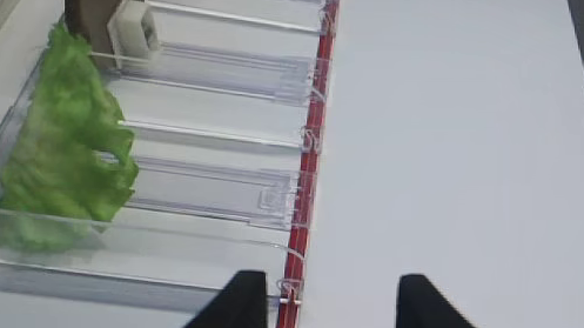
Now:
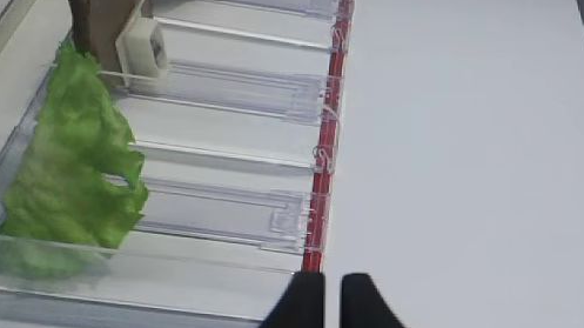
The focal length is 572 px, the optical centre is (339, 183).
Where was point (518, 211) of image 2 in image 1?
[499, 189]
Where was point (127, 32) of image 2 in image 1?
[118, 15]
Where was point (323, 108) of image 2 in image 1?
[311, 90]
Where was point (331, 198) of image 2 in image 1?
[318, 176]
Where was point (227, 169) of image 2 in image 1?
[217, 149]
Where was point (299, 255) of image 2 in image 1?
[286, 231]
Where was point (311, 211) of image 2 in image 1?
[299, 189]
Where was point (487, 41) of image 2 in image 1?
[473, 25]
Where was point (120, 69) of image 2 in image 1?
[112, 51]
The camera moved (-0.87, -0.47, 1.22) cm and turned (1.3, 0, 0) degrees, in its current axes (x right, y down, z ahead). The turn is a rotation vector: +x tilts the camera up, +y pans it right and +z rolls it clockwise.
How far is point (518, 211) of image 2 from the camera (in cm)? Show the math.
Same point in image 1: (499, 189)
Lens distortion: small
Corrected for the turn = (499, 189) rotated by (-1.3, 0, 0) degrees = (499, 202)
Disparity in x = 499 − 518 = -19 px
Pixels from centre = 499 − 339 = 160 px
Depth = (focal length × move right − pixels from centre × move ahead) / disparity = (572 × (-0.87) − 160 × 1.22) / (-19) = (-497.64 − 195.2) / (-19) = -692.84 / (-19) = 36.5 cm
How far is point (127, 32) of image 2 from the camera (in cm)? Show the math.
Same point in image 1: (118, 15)
Lens distortion: small
Corrected for the turn = (118, 15) rotated by (-1.3, 0, 0) degrees = (119, 29)
Disparity in x = 119 − 127 = -8 px, too small to triangulate
Estimated depth ≈ 34.9 cm
